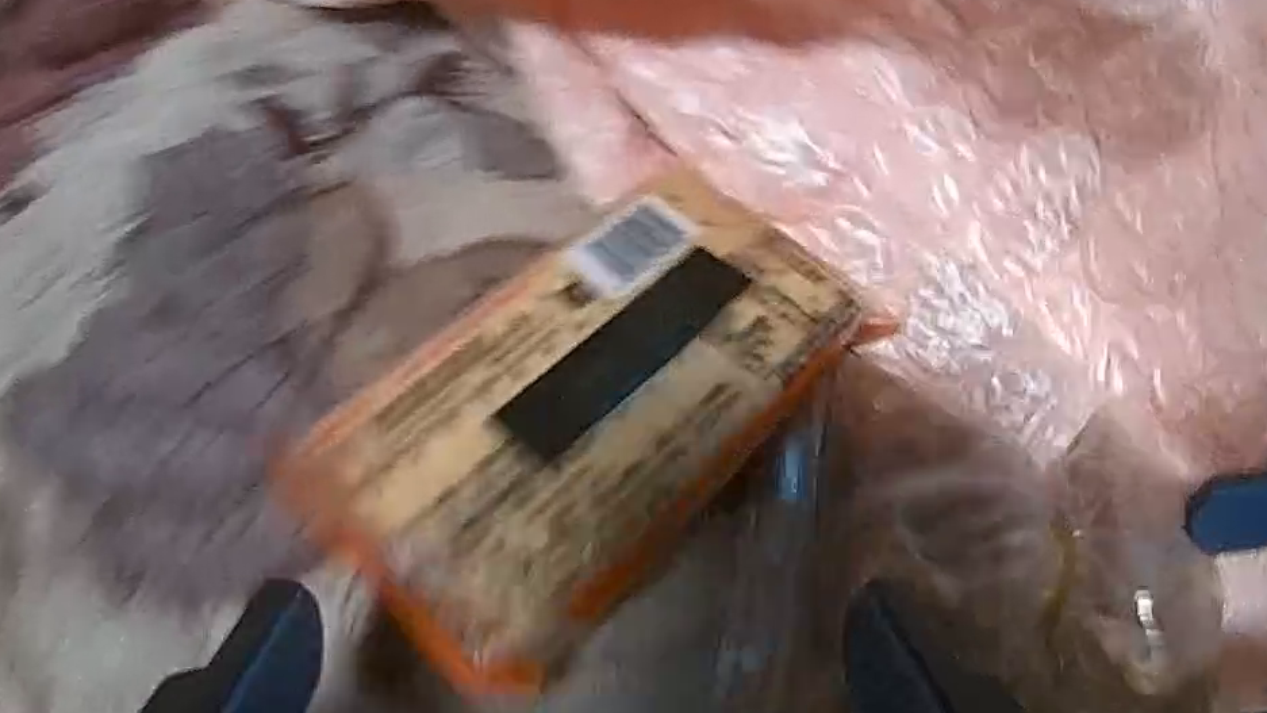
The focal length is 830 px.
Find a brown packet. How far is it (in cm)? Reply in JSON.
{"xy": [534, 462], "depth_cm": 13.9}
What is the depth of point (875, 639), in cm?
10.1
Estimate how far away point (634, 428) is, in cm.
14.3
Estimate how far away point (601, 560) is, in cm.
13.1
